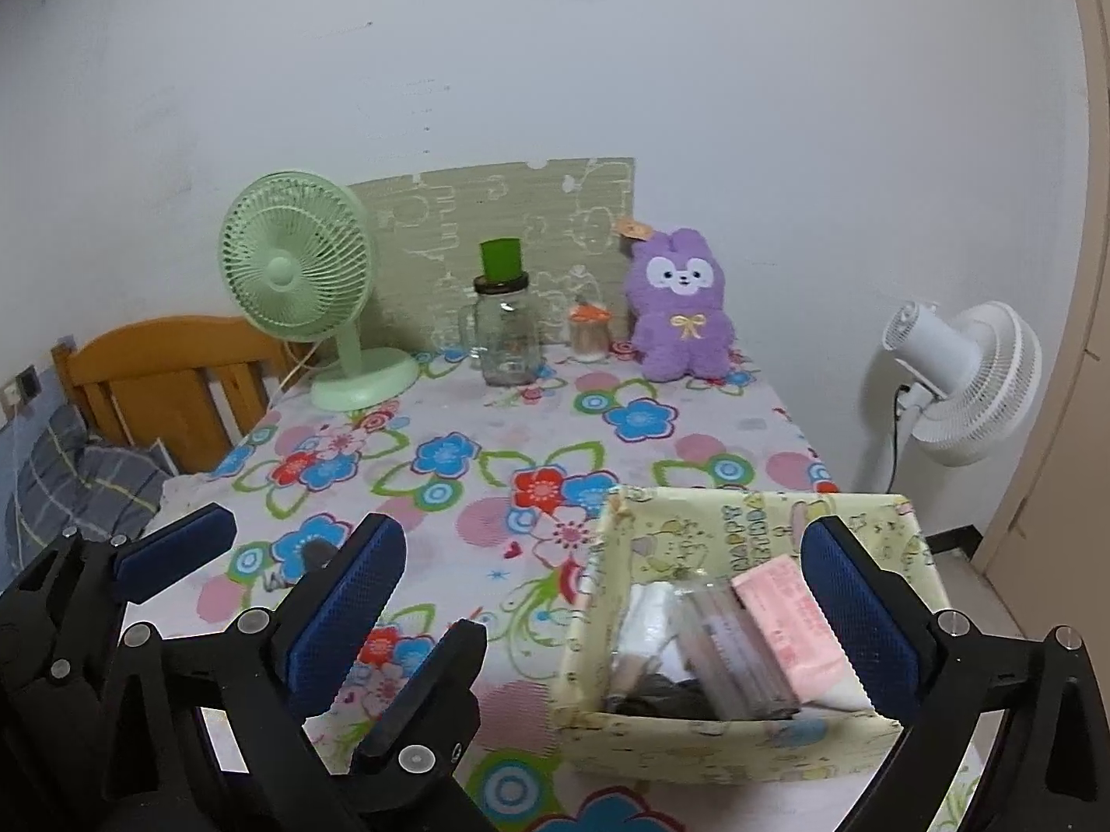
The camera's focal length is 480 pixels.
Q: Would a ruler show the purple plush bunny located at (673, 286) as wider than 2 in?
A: Yes
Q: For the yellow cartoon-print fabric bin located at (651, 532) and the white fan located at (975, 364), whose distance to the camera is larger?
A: The white fan is further away.
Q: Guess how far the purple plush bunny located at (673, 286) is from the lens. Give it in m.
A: Roughly 0.613 m from the viewpoint.
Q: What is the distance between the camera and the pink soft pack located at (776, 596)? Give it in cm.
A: Its depth is about 24.3 cm.
